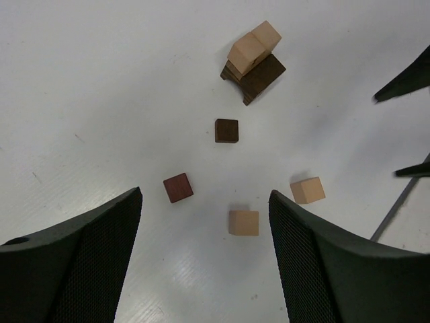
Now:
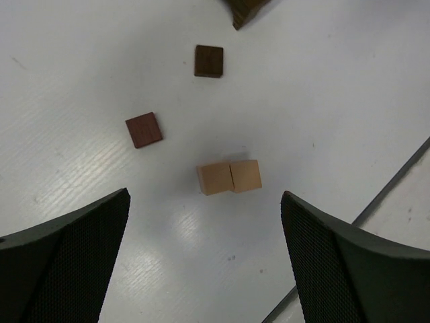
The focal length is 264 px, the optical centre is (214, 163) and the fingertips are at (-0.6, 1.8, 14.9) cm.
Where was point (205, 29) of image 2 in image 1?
[222, 106]
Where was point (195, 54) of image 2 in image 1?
[215, 125]
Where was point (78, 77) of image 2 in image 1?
[125, 147]
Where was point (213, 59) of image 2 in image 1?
[230, 129]
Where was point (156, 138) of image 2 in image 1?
[188, 194]
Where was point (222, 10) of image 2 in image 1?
[235, 91]
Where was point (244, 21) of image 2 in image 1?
[252, 99]
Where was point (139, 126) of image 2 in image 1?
[174, 184]
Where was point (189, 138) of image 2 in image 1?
[214, 193]
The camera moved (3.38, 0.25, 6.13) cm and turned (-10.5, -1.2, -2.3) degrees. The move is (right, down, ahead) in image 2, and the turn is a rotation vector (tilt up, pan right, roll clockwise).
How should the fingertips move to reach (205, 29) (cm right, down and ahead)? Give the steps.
Same point in image 1: (222, 106)
Lens distortion: small
With the camera's turn undone = (222, 106) rotated by (10.5, 1.2, 2.3) degrees = (232, 53)
Parallax in x = 232 - 205 = 27 px
Pixels from centre = 232 - 214 = 18 px
Depth = (focal length * move right - pixels from centre * move ahead) / parallax = (264 * 3.38 - 18 * 6.13) / 27 = (892.32 - 110.34) / 27 = 781.98 / 27 = 29.0 cm
Right of the camera = (x - centre x) * depth / focal length = (205 - 214) * 29.0 / 264 = -1.0 cm
Down from the camera = (y - centre y) * depth / focal length = (29 - 163) * 29.0 / 264 = -14.7 cm
From the fingertips = (right, down, depth) - fingertips = (-1.0, -14.7, 29.0) - (-0.6, 1.8, 14.9) = (-0.4, -16.5, 14.1) cm
Between the fingers? no
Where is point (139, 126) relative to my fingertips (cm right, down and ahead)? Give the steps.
Same point in image 1: (174, 184)
Lens distortion: small
With the camera's turn undone = (174, 184) rotated by (10.5, 1.2, 2.3) degrees = (180, 134)
Parallax in x = 180 - 139 = 41 px
Pixels from centre = 180 - 214 = -34 px
Depth = (focal length * move right - pixels from centre * move ahead) / parallax = (264 * 3.38 - (-34) * 6.13) / 41 = (892.32 - (-208.42)) / 41 = 1100.74 / 41 = 26.8 cm
Right of the camera = (x - centre x) * depth / focal length = (139 - 214) * 26.8 / 264 = -7.6 cm
Down from the camera = (y - centre y) * depth / focal length = (126 - 163) * 26.8 / 264 = -3.8 cm
From the fingertips = (right, down, depth) - fingertips = (-7.6, -3.8, 26.8) - (-0.6, 1.8, 14.9) = (-7.0, -5.6, 11.9) cm
Between the fingers? no
